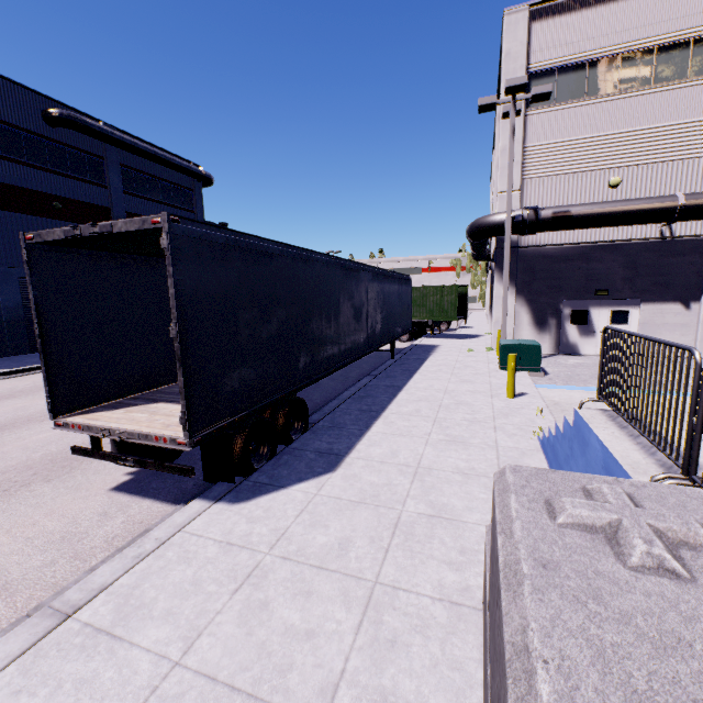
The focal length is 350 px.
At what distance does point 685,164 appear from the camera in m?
14.2

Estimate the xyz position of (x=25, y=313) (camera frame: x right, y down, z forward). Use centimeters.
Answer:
(-1901, -221, 2052)

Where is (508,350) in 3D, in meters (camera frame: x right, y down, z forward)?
(5.62, -0.02, 12.62)

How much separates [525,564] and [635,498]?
2.63 feet

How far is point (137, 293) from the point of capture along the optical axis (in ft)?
21.7

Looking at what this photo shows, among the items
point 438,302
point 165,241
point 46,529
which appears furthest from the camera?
point 438,302

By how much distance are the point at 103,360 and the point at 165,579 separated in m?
4.06

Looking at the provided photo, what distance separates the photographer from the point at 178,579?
11.7ft

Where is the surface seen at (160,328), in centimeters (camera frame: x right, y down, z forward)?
(-386, -46, 712)

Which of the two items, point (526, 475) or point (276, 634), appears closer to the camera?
point (526, 475)

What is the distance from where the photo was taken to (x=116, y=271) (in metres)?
6.23

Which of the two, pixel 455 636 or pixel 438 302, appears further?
pixel 438 302

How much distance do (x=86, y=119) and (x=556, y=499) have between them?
30618 millimetres

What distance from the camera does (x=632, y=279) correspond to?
605 inches

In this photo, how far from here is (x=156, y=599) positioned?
3.34 meters

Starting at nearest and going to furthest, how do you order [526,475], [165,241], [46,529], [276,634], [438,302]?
1. [526,475]
2. [276,634]
3. [165,241]
4. [46,529]
5. [438,302]

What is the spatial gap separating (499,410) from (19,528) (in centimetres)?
901

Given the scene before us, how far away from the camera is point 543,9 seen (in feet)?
49.2

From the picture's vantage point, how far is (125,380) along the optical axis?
21.2 ft

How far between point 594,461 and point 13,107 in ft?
99.1

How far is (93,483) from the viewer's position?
6031mm

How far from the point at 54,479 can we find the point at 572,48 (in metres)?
22.7

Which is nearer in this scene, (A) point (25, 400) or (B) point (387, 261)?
(A) point (25, 400)
